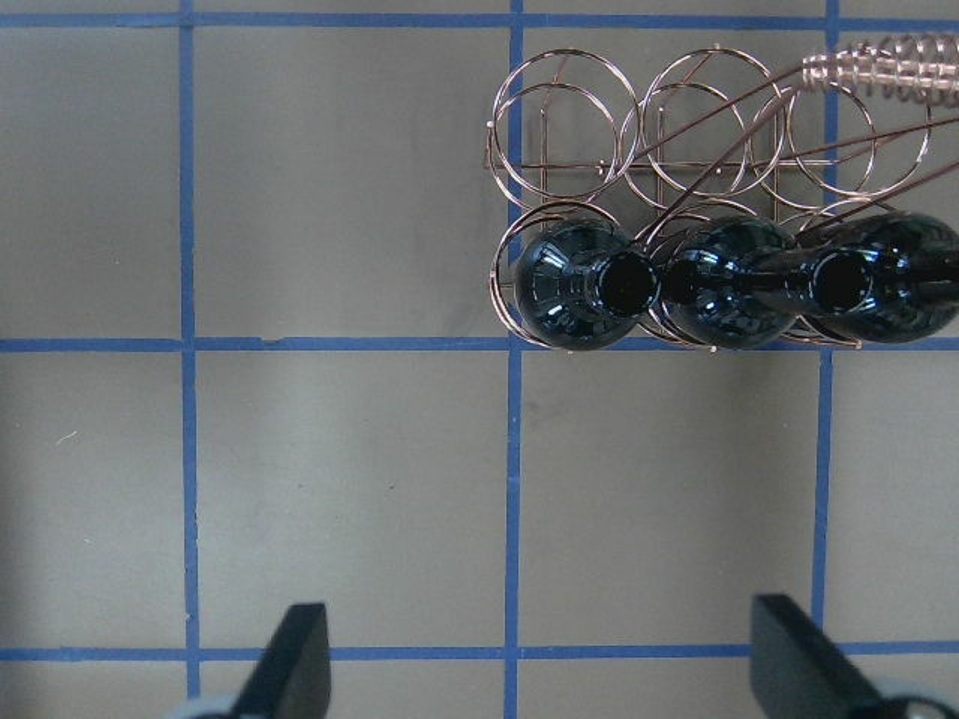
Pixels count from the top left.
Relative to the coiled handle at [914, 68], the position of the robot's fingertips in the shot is lower.
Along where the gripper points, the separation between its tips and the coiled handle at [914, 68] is 52 millimeters.
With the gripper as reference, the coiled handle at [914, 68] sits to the right.
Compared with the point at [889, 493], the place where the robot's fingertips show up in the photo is lower.
